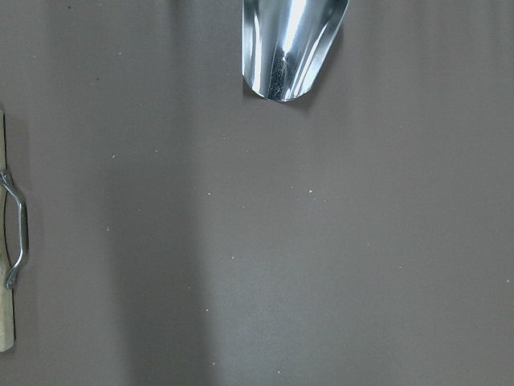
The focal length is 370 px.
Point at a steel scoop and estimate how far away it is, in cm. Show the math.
Position in the image: (287, 34)
Endpoints: (242, 50), (328, 50)
Apparent size = 328 - 242 = 86 px
Real size: about 8.2 cm
Depth = focal length * real size / apparent size = 370 * 8.2 / 86 = 35.3 cm
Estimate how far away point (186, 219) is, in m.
0.378
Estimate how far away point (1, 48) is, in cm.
36.9
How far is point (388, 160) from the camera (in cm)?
37.9
